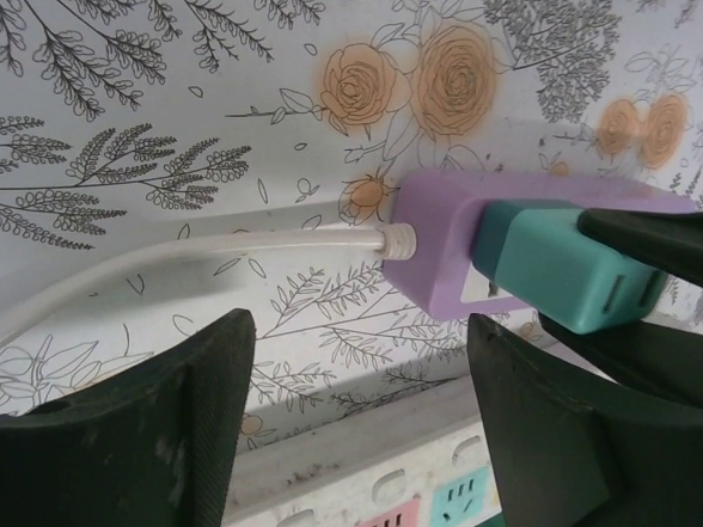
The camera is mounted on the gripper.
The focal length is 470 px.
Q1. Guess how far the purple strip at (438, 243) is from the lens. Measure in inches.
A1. 6.3 inches

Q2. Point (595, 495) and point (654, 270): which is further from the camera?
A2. Point (654, 270)

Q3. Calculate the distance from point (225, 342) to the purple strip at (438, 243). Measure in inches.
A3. 3.1 inches

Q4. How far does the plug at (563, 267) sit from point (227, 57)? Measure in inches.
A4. 4.4 inches

